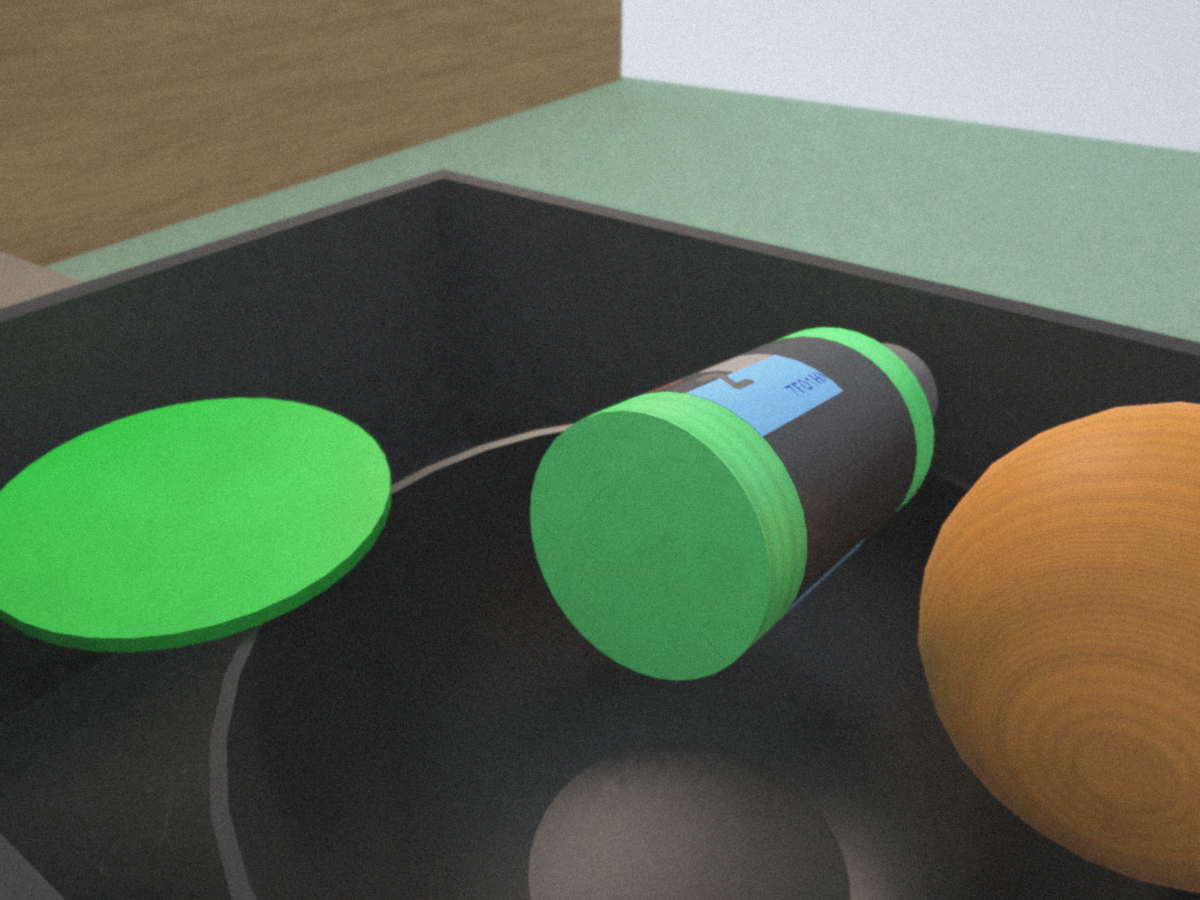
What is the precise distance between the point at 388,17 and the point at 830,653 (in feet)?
12.243

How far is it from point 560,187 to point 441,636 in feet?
10.640

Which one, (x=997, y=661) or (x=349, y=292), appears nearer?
(x=997, y=661)

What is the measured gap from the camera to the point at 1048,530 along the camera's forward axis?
0.139 metres

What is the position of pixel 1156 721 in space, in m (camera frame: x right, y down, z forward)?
(0.074, 0.036, 0.126)

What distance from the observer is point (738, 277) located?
0.305 meters

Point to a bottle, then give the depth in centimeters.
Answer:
(728, 495), 15.8 centimeters

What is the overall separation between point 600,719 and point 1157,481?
18.1 centimetres

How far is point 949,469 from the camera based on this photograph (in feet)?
0.951

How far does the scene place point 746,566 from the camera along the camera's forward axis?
160 millimetres

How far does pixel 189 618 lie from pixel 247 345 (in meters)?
0.136

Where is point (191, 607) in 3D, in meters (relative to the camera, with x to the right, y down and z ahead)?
(-0.088, 0.034, 0.205)

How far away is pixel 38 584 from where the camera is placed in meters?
0.210

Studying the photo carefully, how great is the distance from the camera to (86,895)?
238 mm

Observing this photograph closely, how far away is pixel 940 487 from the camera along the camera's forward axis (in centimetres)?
25.9

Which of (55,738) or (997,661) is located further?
(55,738)

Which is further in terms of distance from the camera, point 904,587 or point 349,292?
point 349,292

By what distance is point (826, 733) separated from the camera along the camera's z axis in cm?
27.1
